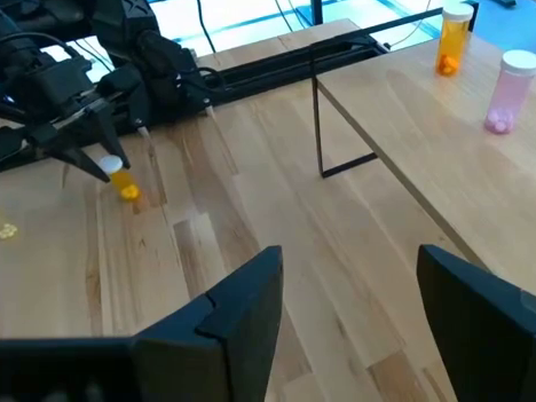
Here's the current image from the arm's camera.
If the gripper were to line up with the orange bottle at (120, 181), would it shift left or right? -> left
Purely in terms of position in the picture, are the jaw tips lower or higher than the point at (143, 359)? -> higher
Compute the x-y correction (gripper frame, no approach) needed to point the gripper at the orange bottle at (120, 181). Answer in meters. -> 0.265 to the left and 0.091 down
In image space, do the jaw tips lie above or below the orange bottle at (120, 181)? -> below
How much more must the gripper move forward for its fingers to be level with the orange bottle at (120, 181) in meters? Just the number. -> 0.346
